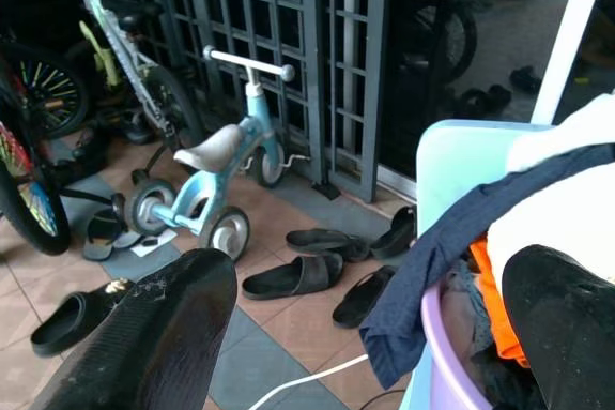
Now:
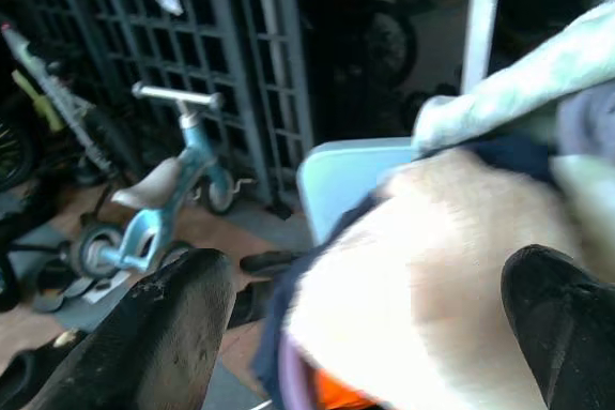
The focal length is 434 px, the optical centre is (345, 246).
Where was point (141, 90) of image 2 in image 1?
[211, 53]
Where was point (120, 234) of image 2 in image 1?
[172, 194]
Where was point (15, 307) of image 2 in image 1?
[65, 251]
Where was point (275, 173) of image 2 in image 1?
[329, 153]
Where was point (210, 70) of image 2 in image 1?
[280, 41]
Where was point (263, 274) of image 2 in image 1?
[310, 250]
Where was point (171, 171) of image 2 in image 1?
[232, 137]
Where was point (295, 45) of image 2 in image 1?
[375, 26]
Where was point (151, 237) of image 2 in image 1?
[203, 200]
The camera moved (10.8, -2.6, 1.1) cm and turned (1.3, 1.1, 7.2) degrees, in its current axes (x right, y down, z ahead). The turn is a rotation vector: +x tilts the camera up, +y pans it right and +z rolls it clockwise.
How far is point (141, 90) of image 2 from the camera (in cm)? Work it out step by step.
In image 1: (211, 53)
Lens distortion: small
With the camera's turn undone = (211, 53) rotated by (-1.3, -1.1, -7.2) degrees = (181, 82)
Shift in x = 181 − 141 = 40 px
Pixels from centre = 181 − 345 = -164 px
Depth = (focal length × move right − pixels from centre × move ahead) ÷ shift = (434 × 10.8 − (-164) × 1.1) ÷ 40 = (4687.2 − (-180.4)) ÷ 40 = 4867.6 ÷ 40 = 121.7 cm
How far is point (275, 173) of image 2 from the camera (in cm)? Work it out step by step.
In image 1: (329, 153)
Lens distortion: small
With the camera's turn undone = (329, 153) rotated by (-1.3, -1.1, -7.2) degrees = (310, 166)
Shift in x = 310 − 275 = 35 px
Pixels from centre = 310 − 345 = -35 px
Depth = (focal length × move right − pixels from centre × move ahead) ÷ shift = (434 × 10.8 − (-35) × 1.1) ÷ 35 = (4687.2 − (-38.5)) ÷ 35 = 4725.7 ÷ 35 = 135.0 cm
